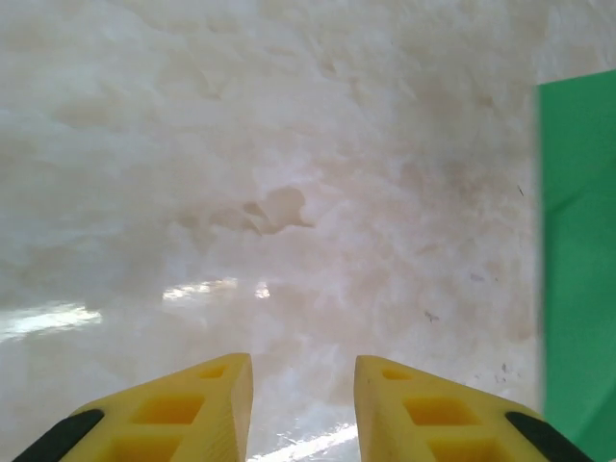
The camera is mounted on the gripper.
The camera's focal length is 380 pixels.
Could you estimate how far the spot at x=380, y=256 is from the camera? ~0.252 meters.
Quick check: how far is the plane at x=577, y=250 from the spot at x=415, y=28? ~0.235 meters.
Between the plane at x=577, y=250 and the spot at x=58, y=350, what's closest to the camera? The spot at x=58, y=350.
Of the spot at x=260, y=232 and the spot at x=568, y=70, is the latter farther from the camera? Yes.
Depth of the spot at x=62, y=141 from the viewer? ~0.186 meters.
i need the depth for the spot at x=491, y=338 ~0.281 meters.
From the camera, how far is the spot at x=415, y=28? ~0.296 meters.
